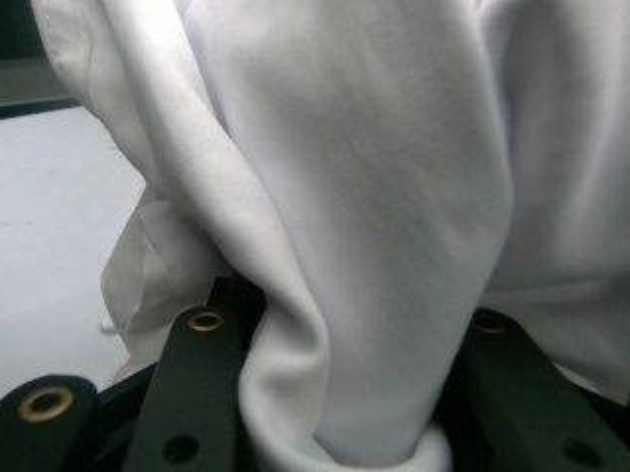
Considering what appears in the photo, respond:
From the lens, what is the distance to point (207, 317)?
7.7 centimetres

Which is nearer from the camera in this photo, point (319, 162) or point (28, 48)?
point (319, 162)

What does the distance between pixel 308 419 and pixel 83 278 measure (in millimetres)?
212

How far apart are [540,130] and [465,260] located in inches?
0.92

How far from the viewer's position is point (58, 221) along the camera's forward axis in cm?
27.0

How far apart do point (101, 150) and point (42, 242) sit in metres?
0.130

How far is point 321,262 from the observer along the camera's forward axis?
0.227ft

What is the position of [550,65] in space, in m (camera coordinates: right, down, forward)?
(0.034, -0.025, 0.065)

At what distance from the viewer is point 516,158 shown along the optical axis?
0.071m

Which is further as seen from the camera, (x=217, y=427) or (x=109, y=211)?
(x=109, y=211)

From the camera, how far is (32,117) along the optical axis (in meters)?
0.387

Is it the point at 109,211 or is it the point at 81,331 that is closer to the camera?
the point at 81,331

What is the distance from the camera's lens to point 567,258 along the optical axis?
0.074 metres

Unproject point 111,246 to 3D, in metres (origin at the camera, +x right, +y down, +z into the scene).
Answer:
(-0.129, 0.007, 0.258)

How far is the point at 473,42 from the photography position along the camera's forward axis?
0.188ft

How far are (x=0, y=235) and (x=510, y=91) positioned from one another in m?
0.293

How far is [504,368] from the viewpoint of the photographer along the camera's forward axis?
0.214 ft

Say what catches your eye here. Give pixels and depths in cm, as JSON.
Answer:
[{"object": "cloth", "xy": [355, 177], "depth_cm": 6.5}]
